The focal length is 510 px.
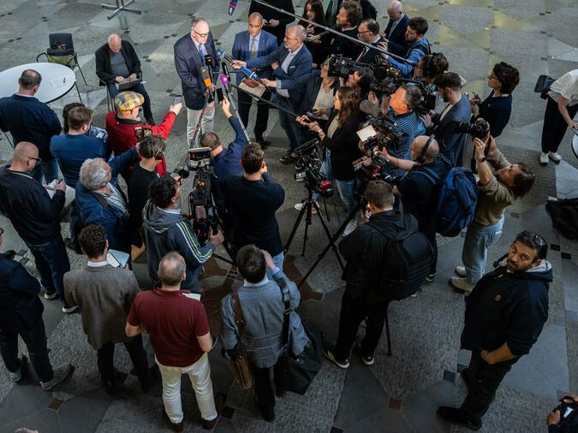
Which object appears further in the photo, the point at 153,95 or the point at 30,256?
the point at 153,95

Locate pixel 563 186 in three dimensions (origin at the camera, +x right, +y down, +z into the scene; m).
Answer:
(2.95, -0.33, 5.45)

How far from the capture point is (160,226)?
325cm

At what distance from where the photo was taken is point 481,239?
395 cm

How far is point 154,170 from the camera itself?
3.73 metres

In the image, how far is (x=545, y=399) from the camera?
11.7 feet

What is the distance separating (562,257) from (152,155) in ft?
12.2

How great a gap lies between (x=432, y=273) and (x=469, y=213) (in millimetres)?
955

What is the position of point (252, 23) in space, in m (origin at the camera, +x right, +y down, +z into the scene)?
(-0.39, -2.02, 5.36)

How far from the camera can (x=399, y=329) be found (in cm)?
405

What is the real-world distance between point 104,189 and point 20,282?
85 centimetres

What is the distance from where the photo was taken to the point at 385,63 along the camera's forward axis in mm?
4886

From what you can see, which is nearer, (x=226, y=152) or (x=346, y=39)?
(x=226, y=152)

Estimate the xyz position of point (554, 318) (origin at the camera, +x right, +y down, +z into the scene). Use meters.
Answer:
(2.16, 0.83, 4.12)

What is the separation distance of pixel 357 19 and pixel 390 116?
1981 mm

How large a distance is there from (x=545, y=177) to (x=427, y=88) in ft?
6.67

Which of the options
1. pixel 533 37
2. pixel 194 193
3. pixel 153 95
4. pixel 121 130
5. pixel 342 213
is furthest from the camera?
pixel 533 37

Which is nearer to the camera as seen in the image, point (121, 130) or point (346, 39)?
point (121, 130)

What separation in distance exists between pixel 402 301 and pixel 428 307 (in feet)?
0.70

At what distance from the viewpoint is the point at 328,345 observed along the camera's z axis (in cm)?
387

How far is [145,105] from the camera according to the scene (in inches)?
232

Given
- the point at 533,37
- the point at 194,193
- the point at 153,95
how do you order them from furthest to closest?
the point at 533,37 > the point at 153,95 > the point at 194,193

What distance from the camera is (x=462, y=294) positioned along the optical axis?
432 centimetres
